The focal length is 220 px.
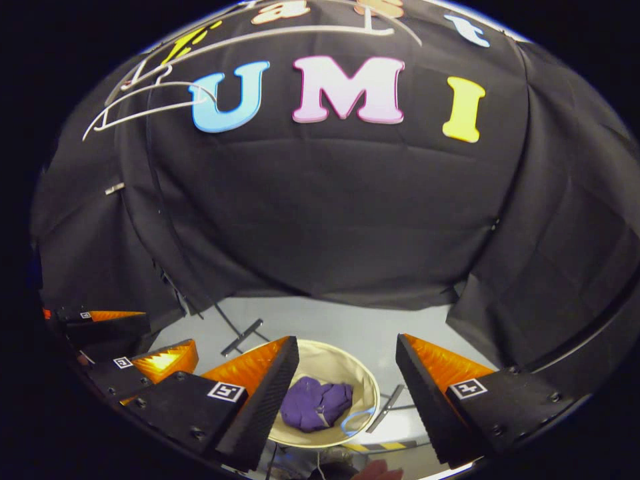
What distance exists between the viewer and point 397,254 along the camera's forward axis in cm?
85.8

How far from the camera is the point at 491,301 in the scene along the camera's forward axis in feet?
2.491

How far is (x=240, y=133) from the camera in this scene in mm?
613

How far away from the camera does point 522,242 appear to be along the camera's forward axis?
1.944 feet

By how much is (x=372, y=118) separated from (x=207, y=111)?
0.578m

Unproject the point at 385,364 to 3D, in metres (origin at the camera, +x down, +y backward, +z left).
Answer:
(0.671, -0.816, -0.293)

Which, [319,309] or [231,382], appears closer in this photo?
[231,382]

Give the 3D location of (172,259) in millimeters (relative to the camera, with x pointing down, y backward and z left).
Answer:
(107, -946, 803)

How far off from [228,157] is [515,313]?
142.1cm

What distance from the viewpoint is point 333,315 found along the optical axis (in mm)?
1077

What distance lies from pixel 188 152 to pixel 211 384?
0.887 metres

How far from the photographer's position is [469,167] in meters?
0.602

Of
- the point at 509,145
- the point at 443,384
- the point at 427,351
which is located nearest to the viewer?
the point at 443,384

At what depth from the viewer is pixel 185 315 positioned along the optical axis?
116.2 centimetres

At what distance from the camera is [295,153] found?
2.132ft

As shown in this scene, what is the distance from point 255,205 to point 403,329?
97.0 centimetres

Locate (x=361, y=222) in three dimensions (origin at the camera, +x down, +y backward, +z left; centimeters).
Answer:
(-7.5, -78.0, -15.2)

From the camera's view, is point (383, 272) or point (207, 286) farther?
point (207, 286)

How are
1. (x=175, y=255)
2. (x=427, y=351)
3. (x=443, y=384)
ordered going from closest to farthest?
(x=443, y=384) → (x=427, y=351) → (x=175, y=255)

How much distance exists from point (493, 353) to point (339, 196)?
1203mm

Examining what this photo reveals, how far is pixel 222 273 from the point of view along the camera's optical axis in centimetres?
108.9

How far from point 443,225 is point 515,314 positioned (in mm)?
624

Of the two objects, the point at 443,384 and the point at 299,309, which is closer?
the point at 443,384
